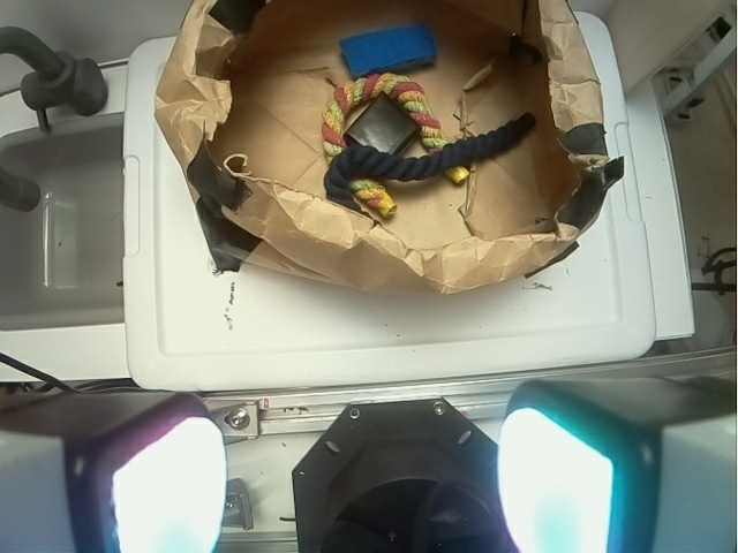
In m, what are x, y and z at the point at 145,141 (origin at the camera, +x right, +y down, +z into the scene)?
(-0.167, -0.115, 0.300)

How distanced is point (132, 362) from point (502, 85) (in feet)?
1.213

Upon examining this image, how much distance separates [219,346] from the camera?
0.291m

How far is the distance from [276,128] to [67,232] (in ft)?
0.668

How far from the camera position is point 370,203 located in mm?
289

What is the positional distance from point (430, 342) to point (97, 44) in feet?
1.222

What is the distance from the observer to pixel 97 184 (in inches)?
12.48

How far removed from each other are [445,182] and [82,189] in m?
0.310

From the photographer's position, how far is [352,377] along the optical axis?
28.8cm

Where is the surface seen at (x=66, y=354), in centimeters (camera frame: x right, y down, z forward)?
(-23.8, 6.1, 30.4)

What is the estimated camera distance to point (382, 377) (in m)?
0.287

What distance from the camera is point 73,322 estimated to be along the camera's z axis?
1.016ft

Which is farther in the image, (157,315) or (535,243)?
(157,315)

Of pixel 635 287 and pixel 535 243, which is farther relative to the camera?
pixel 635 287

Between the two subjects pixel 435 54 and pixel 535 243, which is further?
pixel 435 54

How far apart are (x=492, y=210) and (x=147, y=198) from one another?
0.275m

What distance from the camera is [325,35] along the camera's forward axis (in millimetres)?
295

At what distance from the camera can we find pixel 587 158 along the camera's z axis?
0.632 ft

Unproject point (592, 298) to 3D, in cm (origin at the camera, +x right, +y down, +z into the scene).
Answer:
(19.1, 1.3, 29.2)

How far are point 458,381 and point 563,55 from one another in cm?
22.6

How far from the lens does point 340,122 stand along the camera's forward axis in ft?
0.934
